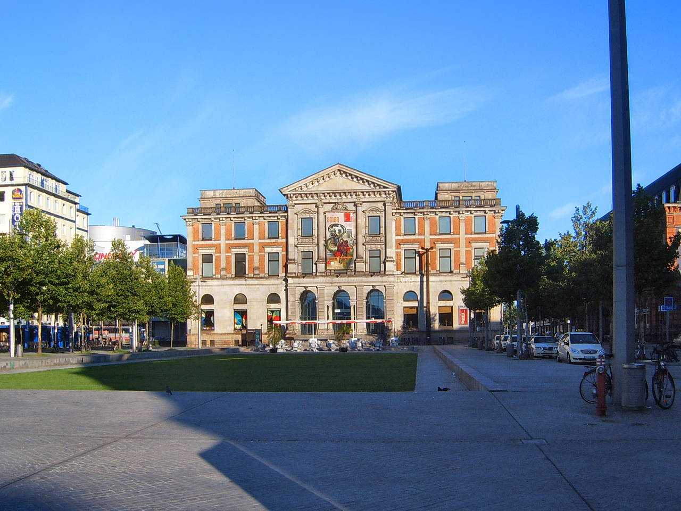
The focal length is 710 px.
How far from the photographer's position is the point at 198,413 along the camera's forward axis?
42.5 feet

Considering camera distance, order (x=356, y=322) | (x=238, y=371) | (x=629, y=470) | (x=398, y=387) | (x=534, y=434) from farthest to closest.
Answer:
(x=356, y=322), (x=238, y=371), (x=398, y=387), (x=534, y=434), (x=629, y=470)

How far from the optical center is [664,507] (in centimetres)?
638

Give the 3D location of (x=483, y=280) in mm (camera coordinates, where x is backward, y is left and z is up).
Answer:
(-47250, -9497, -1645)

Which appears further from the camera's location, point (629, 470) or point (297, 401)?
point (297, 401)

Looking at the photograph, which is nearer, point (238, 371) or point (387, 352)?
point (238, 371)

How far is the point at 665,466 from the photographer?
26.1 ft

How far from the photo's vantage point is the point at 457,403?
13875 millimetres

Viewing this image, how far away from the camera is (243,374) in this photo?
25.5 meters

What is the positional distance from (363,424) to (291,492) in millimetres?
4552

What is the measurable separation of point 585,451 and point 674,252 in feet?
74.5

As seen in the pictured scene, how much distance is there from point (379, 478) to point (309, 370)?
21.0 meters

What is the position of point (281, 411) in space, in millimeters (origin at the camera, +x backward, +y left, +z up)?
(-13164, 1099, -2892)

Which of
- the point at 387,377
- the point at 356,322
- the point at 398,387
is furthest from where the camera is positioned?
the point at 356,322

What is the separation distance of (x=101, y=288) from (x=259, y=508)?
163ft

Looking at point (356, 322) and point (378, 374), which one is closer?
point (378, 374)

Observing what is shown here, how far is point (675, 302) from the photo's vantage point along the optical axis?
183 ft

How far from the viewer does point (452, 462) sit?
331 inches

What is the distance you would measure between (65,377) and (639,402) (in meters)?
18.2

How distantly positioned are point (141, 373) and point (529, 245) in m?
22.4

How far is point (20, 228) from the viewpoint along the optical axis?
1702 inches

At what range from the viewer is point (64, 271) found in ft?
138

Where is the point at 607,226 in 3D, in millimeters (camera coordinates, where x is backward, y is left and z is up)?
(-36500, -13703, 1489)
